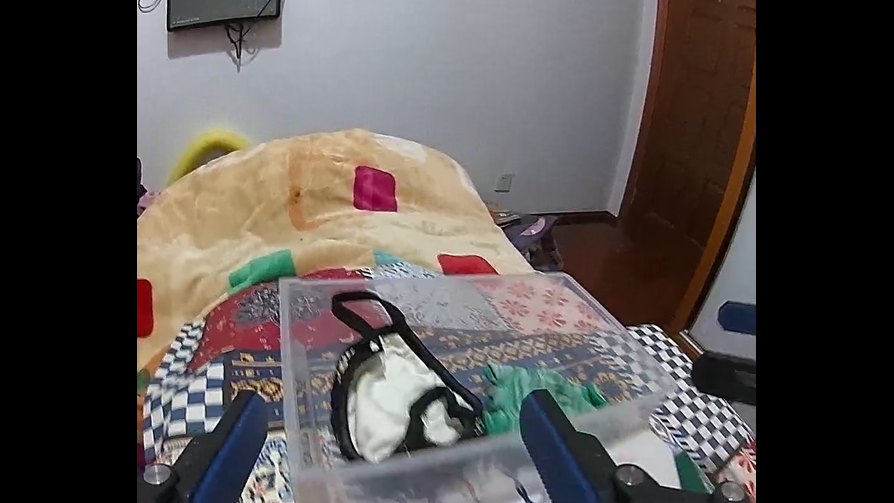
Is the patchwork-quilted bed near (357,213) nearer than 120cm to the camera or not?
Yes.
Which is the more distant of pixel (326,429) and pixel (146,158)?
pixel (146,158)
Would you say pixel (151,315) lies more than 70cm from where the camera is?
No.
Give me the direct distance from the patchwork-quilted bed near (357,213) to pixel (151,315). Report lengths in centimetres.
37.9
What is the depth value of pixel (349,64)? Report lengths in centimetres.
133.5
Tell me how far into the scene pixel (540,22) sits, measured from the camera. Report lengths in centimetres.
157.0
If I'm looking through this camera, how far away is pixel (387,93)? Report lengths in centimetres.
145.8
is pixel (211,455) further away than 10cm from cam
No.
